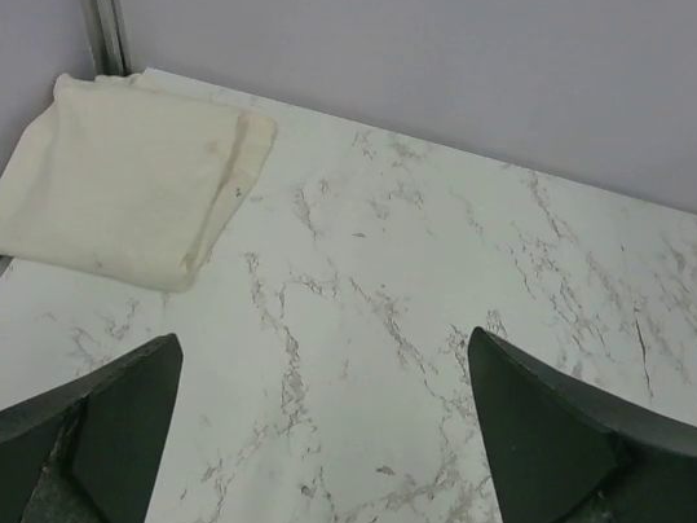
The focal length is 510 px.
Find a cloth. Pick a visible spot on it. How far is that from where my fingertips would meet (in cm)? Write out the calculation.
Where the fingertips would meet: pixel (322, 348), depth ~ 14.9 cm
Cloth: pixel (123, 184), depth ~ 46.4 cm
Forward = object depth - fingertip depth = 46.4 - 14.9 = 31.5 cm
Right of the fingertips ~ -18.6 cm
Down from the fingertips ~ -11.1 cm
Total distance = sqrt(forward**2 + right**2 + down**2) = sqrt(31.5**2 + (-18.6)**2 + (-11.1)**2) = 38.2 cm
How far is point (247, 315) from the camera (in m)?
0.439
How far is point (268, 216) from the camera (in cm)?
50.4
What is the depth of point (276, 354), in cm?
42.4
